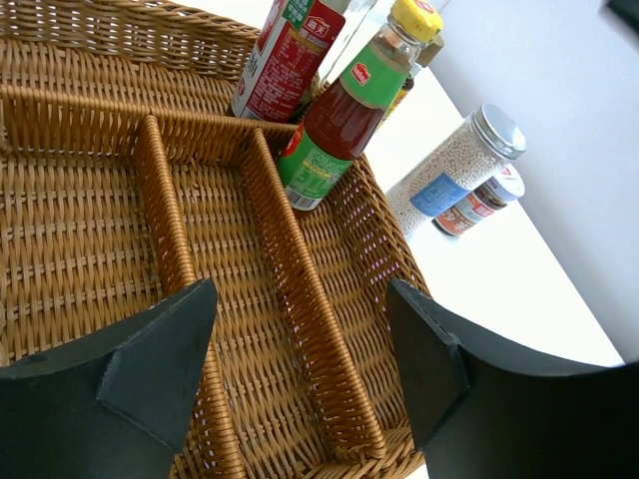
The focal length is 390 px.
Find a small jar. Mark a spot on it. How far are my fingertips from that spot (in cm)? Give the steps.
Where the fingertips would meet: at (299, 288), depth ~ 14.9 cm
Small jar: at (489, 140), depth ~ 33.8 cm
Forward = object depth - fingertip depth = 33.8 - 14.9 = 18.9 cm
Right of the fingertips ~ 16.0 cm
Down from the fingertips ~ -10.8 cm
Total distance = sqrt(forward**2 + right**2 + down**2) = sqrt(18.9**2 + 16.0**2 + (-10.8)**2) = 27.0 cm
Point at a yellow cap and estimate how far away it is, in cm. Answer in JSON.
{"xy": [415, 15], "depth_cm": 22.5}
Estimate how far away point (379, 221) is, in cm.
34.2
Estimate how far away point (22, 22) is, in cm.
29.1
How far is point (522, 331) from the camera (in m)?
0.473
